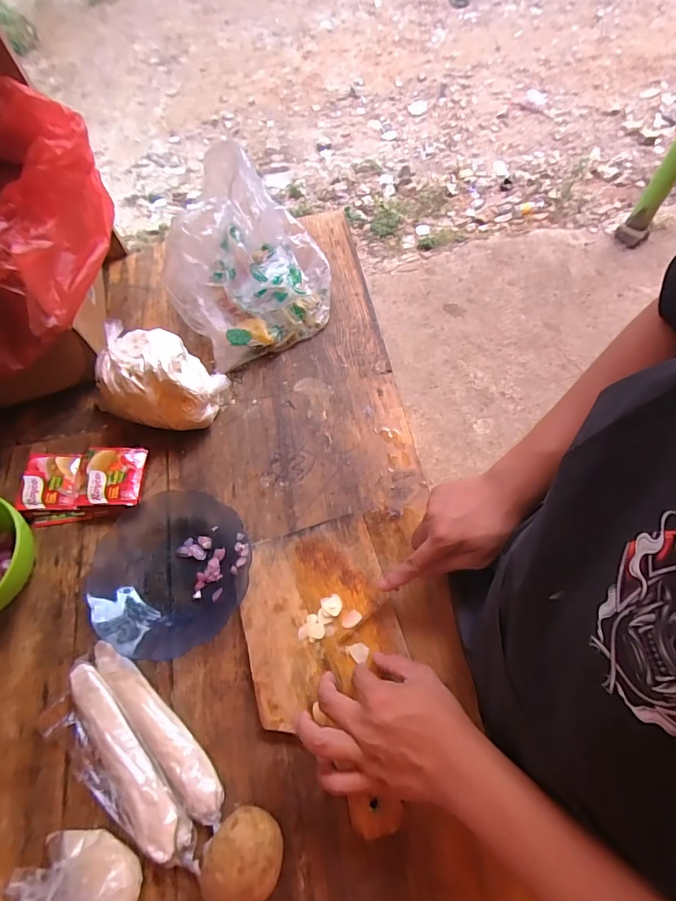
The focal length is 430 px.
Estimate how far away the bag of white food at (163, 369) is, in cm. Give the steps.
Endpoints: (95, 364), (223, 397)
Physical span ~ 17.9 cm
Span in pixels = sqrt((223 - 95)**2 + (397 - 364)**2) = 132 px
Distance from the camera = focal length * physical span / span in pixels = 430 * 17.9 / 132 = 58.3 cm
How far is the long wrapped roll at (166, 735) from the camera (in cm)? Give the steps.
Endpoints: (99, 641), (219, 823)
Physical span ~ 22.4 cm
Span in pixels = sqrt((219 - 99)**2 + (823 - 641)**2) = 218 px
Distance from the camera = focal length * physical span / span in pixels = 430 * 22.4 / 218 = 44.2 cm
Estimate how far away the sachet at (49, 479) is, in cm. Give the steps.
Endpoints: (21, 483), (79, 483)
Physical span ~ 7.6 cm
Span in pixels = 79 - 21 = 58 px
Distance from the camera = focal length * physical span / span in pixels = 430 * 7.6 / 58 = 56.3 cm
